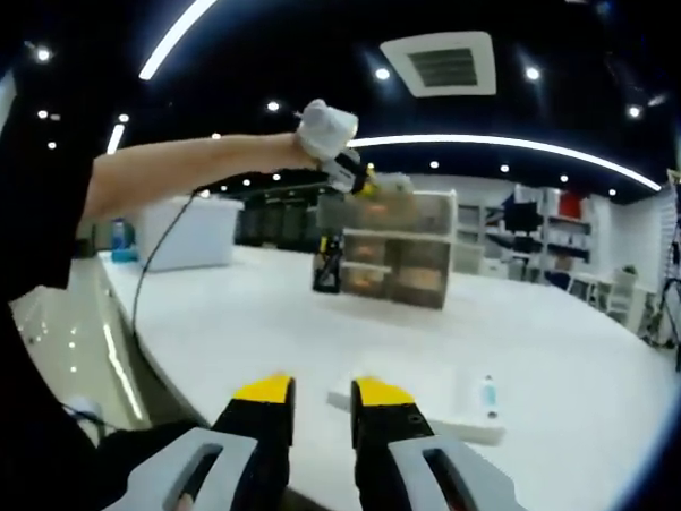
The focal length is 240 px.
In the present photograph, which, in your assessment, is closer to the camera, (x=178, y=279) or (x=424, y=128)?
(x=178, y=279)

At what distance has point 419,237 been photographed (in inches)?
17.27

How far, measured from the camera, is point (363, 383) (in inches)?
3.83

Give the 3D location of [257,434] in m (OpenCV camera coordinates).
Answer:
(-0.025, 0.056, 0.056)

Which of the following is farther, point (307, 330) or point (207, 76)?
point (207, 76)

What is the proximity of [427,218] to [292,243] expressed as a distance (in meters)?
5.50

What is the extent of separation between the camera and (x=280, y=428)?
2.42 inches

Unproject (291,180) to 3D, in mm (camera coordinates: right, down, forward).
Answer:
(-1209, -1896, 5772)

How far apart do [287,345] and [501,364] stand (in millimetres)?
270

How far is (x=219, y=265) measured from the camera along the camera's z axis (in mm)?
825

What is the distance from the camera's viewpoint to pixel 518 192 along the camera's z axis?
3.84 metres

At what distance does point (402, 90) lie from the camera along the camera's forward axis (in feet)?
8.11

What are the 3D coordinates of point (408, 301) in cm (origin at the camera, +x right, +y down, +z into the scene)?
(13.5, 9.1, 45.7)

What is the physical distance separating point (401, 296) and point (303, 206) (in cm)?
546.3

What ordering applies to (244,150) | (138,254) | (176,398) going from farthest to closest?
(138,254), (244,150), (176,398)

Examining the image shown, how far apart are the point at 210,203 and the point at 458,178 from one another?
5370 millimetres

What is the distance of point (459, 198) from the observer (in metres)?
4.77

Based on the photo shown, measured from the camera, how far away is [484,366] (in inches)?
8.82

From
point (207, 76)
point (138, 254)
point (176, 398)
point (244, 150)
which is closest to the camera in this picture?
point (176, 398)

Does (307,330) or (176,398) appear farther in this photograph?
(307,330)

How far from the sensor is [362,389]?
0.303 ft

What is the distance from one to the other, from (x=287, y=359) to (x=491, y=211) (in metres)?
5.34

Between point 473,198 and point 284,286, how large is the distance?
17.118 feet
